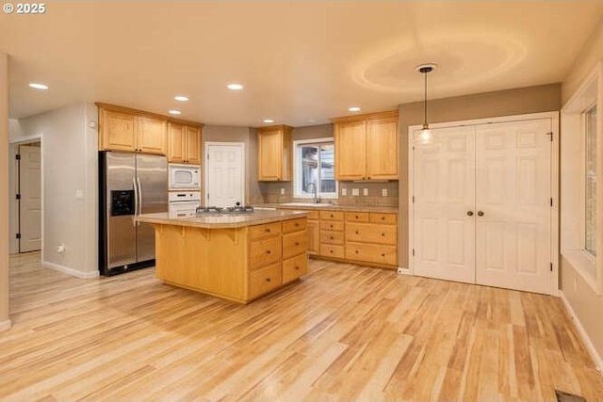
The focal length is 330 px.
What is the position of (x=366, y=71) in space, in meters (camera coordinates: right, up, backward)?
(0.64, 1.30, -3.28)

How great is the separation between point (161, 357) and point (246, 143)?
448 centimetres

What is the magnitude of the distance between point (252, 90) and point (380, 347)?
121 inches

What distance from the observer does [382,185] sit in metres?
5.46

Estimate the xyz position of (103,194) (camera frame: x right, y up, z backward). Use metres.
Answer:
(-2.73, 0.09, -4.52)

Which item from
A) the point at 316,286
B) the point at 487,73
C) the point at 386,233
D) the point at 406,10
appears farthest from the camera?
the point at 386,233

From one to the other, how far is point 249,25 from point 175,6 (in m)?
0.50

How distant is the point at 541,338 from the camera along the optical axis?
2672mm

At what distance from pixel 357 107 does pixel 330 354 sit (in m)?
3.47

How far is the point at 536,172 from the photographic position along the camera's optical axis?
12.3ft

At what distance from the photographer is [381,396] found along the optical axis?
1938 mm

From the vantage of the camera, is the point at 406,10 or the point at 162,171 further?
the point at 162,171

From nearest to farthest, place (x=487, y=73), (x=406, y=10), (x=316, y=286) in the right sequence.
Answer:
(x=406, y=10) → (x=487, y=73) → (x=316, y=286)

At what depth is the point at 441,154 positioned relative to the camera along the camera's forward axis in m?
4.31

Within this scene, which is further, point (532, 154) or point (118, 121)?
point (118, 121)

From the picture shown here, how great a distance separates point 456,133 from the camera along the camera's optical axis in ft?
13.7

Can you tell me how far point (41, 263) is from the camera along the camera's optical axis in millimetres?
5254

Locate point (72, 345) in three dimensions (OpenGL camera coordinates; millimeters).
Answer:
(-1788, -1131, -2557)

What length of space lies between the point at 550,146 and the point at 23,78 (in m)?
5.72

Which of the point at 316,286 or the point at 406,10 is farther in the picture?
the point at 316,286

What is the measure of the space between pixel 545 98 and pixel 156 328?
466 cm

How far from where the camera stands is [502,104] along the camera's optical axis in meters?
3.88

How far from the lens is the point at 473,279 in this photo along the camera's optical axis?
414 centimetres
